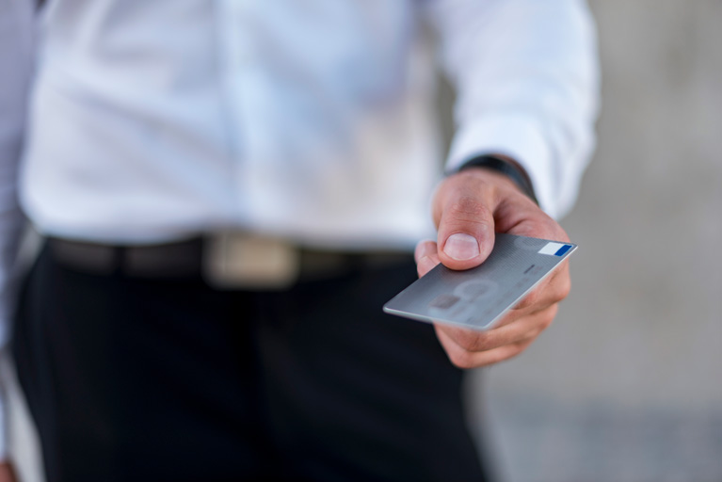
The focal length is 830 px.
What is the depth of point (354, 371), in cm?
59.8
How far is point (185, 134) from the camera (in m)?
0.556
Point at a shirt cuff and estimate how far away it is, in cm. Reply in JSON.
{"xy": [509, 145], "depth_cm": 47.1}
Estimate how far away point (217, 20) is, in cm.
54.4
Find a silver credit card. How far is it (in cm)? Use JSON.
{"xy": [481, 284], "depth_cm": 37.9}
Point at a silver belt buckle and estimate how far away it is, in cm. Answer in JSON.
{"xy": [249, 262], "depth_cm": 55.9}
